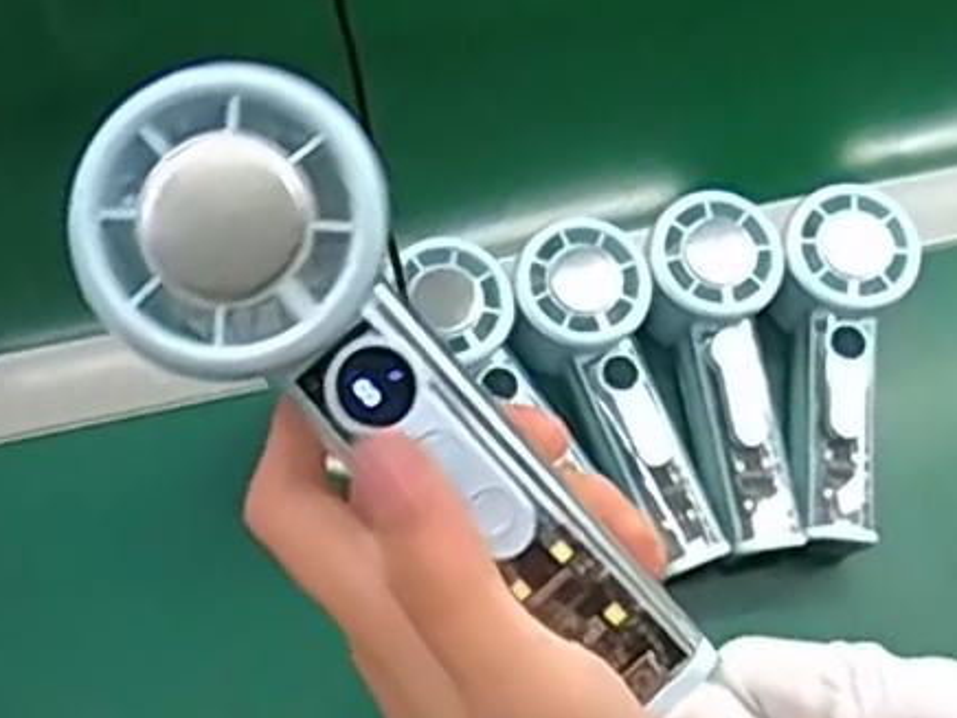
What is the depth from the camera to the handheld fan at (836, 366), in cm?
58.8
